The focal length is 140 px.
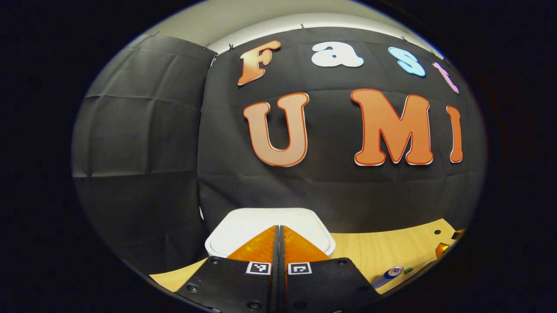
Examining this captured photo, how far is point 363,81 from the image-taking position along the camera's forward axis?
16.53 inches

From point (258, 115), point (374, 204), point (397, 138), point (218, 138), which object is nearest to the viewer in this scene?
point (397, 138)

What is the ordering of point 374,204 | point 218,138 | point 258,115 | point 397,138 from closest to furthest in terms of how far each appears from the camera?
1. point 397,138
2. point 374,204
3. point 258,115
4. point 218,138

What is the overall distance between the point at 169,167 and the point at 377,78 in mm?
1088

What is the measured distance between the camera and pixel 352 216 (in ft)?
1.630

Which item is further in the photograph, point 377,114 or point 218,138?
point 218,138

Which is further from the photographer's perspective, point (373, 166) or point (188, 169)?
point (188, 169)

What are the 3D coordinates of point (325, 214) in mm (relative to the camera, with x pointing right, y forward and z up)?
(210, 544, -280)

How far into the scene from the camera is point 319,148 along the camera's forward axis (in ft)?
1.717

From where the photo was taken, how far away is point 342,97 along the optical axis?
0.464 metres

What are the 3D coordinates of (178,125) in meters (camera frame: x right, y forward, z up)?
(-0.539, 0.593, 0.204)

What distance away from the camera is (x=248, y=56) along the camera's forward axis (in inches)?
26.35

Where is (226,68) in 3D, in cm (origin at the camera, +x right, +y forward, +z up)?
(-35.4, 72.9, 70.6)

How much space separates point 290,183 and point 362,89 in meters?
0.555

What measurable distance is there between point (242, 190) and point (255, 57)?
913mm

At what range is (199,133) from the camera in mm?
730

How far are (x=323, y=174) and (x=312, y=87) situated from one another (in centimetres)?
41.8

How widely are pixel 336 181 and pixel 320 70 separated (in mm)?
561

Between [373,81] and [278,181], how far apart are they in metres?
0.675

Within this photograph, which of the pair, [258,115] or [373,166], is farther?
[258,115]

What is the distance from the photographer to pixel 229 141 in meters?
0.691

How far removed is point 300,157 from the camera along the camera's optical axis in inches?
21.87

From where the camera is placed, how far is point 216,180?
71.5cm
